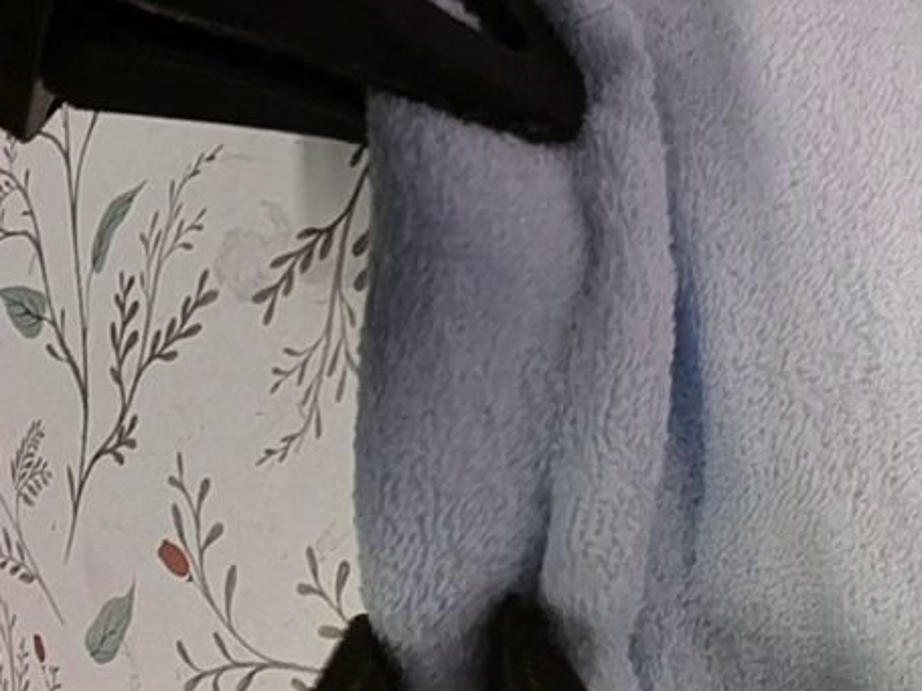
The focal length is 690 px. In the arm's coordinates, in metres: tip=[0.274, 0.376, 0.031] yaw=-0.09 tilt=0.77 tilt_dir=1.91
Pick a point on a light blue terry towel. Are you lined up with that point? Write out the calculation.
Light blue terry towel: pixel (724, 369)
Going straight down, the gripper lands at: (446, 637)
Offset right in the image ≈ 0.042 m
Offset up in the image ≈ 0.039 m
Image right, in the arm's axes = (cos(yaw), sin(yaw)) = (cos(-0.09), sin(-0.09)) = (0.996, -0.090)
Image up, in the arm's axes = (-sin(yaw), cos(yaw)) = (0.090, 0.996)
Move = offset right × image right + offset up × image up = 0.042 × (0.996, -0.090) + 0.039 × (0.090, 0.996) = (0.045, 0.035) m
Goal = tip + move = (0.274, 0.376) + (0.045, 0.035) = (0.319, 0.411) m
Length of the move = √(0.045² + 0.035²) = 0.057 m
Lined up (within 0.02 m)? 0.057 ≥ 0.02, so no
